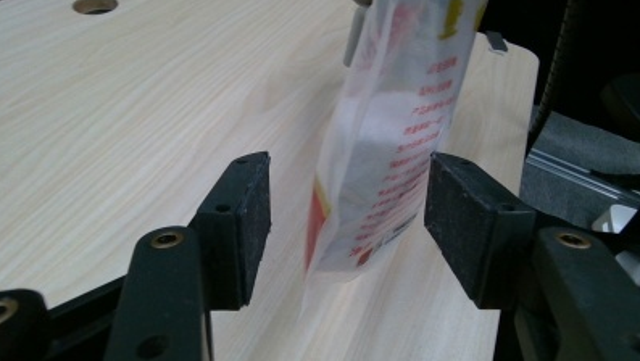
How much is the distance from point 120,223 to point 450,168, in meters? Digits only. 0.237
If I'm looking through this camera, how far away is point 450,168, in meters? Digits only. 0.098
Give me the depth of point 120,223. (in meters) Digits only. 0.250
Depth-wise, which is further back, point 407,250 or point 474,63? point 474,63
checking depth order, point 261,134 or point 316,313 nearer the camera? point 316,313
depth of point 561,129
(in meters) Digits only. 1.359
